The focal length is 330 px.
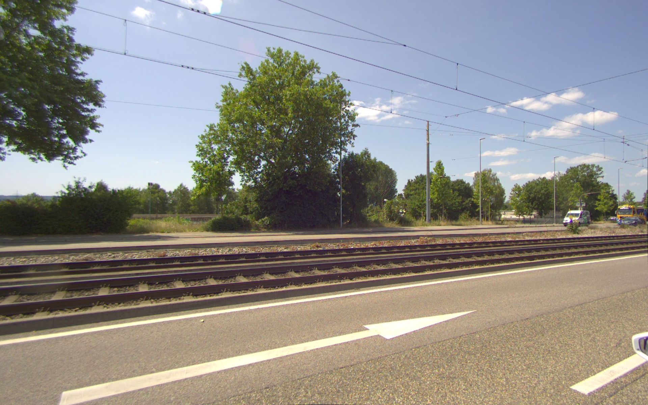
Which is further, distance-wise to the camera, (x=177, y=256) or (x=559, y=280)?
(x=177, y=256)

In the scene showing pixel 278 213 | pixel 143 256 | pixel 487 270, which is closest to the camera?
pixel 487 270

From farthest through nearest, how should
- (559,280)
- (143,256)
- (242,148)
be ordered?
(242,148) → (143,256) → (559,280)

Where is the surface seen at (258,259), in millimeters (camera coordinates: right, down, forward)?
(-1955, 1510, 9534)

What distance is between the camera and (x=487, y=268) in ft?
26.6

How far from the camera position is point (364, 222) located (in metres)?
33.0

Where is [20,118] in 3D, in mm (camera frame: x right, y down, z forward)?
(-20204, -5496, 21971)

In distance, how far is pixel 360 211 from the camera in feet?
115

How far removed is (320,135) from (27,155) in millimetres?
21070

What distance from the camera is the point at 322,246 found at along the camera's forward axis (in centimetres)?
1283

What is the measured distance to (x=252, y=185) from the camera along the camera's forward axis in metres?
29.8

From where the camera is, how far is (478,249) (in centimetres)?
1274

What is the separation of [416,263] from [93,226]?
2111 cm

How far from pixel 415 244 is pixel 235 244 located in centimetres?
795

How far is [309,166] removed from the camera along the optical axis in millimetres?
29108

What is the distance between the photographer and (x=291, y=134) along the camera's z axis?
90.6ft

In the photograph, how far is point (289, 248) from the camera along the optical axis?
12.0 metres

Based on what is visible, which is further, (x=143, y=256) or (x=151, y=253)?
(x=151, y=253)

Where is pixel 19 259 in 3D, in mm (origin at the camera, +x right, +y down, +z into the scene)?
(-8308, 1406, 8991)

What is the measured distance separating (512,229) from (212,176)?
21608mm

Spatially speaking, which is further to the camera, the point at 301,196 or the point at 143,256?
the point at 301,196

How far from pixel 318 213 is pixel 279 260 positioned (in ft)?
68.7

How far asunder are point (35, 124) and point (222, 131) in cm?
1189
